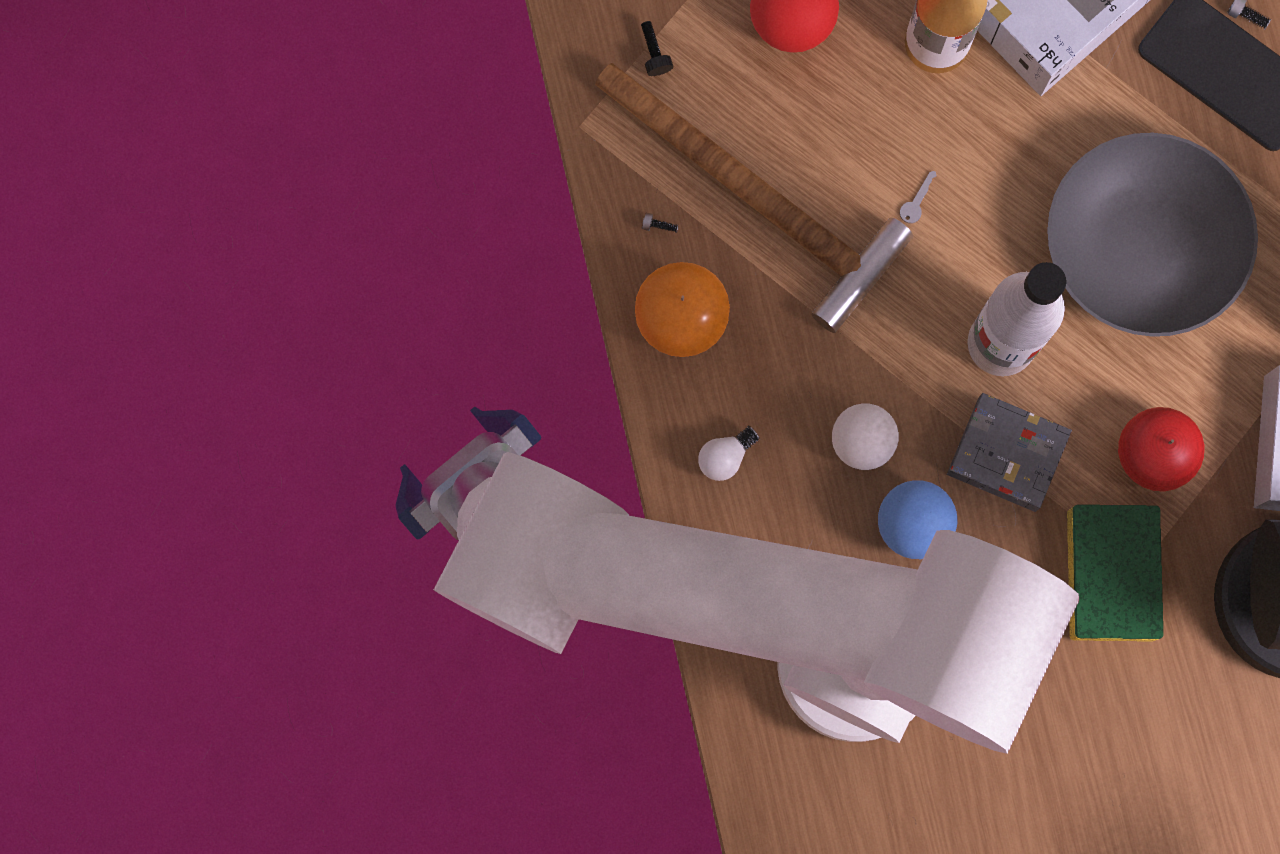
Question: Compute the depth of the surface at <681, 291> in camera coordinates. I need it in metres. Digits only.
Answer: 1.89

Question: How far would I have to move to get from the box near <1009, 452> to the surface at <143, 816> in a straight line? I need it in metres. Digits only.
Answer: 1.28

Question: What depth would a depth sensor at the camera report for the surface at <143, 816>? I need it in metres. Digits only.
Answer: 2.69

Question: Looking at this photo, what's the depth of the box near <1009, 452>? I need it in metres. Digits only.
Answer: 1.91

